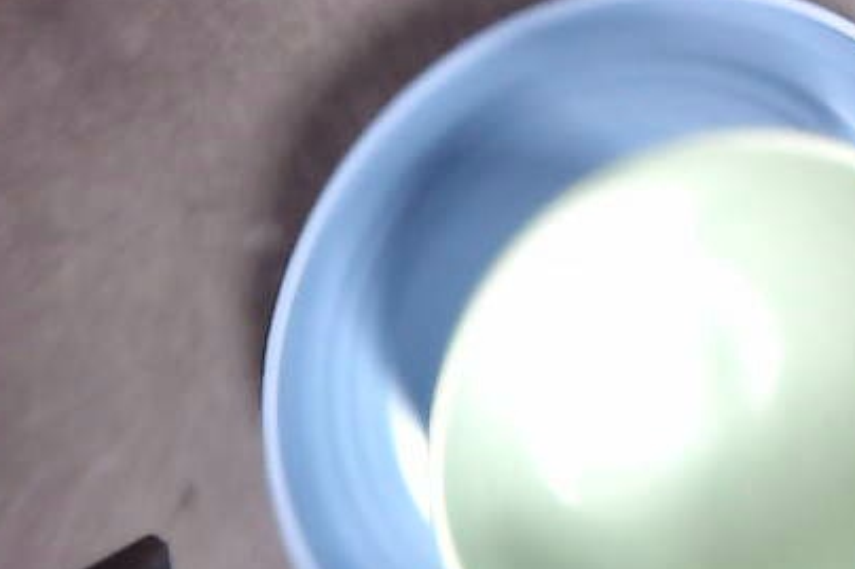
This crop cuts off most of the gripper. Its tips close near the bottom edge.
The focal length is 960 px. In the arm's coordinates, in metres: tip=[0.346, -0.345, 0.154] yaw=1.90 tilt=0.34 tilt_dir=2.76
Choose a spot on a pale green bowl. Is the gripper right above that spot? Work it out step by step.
Pale green bowl: pixel (737, 358)
Spot straight below the gripper: (451, 430)
Gap right in the picture: about 0.084 m
Gap up in the picture: about 0.006 m
Picture right, in the arm's axes = (cos(yaw), sin(yaw)) = (cos(1.90), sin(1.90)) = (-0.323, 0.946)
Picture up, in the arm's axes = (-sin(yaw), cos(yaw)) = (-0.946, -0.323)
Move = gap right * picture right + gap up * picture up = 0.084 * (-0.323, 0.946) + 0.006 * (-0.946, -0.323) = (-0.033, 0.078) m
Goal = tip + move = (0.346, -0.345) + (-0.033, 0.078) = (0.313, -0.267) m
Length of the move = sqrt((-0.033)^2 + 0.078^2) = 0.085 m
Lined up (within 0.02 m)? 0.085 >= 0.02, so no
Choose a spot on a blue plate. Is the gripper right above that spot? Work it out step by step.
Blue plate: pixel (602, 72)
Spot straight below the gripper: (451, 430)
Gap right in the picture: about 0.043 m
Gap up in the picture: about 0.079 m
Picture right, in the arm's axes = (cos(yaw), sin(yaw)) = (cos(1.90), sin(1.90)) = (-0.323, 0.946)
Picture up, in the arm's axes = (-sin(yaw), cos(yaw)) = (-0.946, -0.323)
Move = gap right * picture right + gap up * picture up = 0.043 * (-0.323, 0.946) + 0.079 * (-0.946, -0.323) = (-0.089, 0.015) m
Goal = tip + move = (0.346, -0.345) + (-0.089, 0.015) = (0.257, -0.330) m
Length of the move = sqrt((-0.089)^2 + 0.015^2) = 0.090 m
Lined up (within 0.02 m)? 0.090 >= 0.02, so no
